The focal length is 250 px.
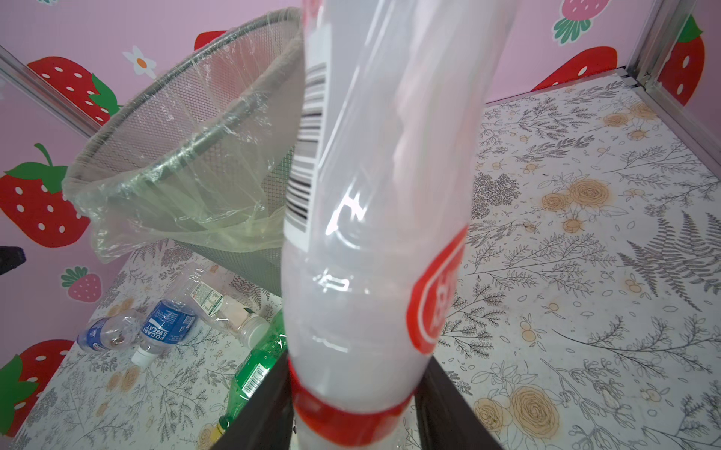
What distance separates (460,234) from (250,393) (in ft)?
1.085

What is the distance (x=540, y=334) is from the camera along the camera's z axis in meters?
0.274

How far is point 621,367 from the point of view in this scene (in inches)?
9.39

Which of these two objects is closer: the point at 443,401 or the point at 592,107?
the point at 443,401

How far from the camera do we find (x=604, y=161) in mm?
353

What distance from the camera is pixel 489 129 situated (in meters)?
0.463

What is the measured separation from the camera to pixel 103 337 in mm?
446

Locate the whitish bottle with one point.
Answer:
[371, 253]

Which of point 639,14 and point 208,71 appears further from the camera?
point 639,14

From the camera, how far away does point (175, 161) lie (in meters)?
0.163

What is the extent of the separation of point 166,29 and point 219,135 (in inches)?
20.56

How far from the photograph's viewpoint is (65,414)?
0.454 m

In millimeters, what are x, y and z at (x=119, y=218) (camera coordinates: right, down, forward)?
(-157, 0, 167)

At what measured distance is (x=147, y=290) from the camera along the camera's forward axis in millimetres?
566

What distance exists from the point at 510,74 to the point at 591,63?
133 mm

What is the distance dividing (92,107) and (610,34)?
3.663ft

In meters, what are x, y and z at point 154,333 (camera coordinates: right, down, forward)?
(-0.324, 0.172, 0.407)

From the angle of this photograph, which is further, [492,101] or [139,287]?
[139,287]
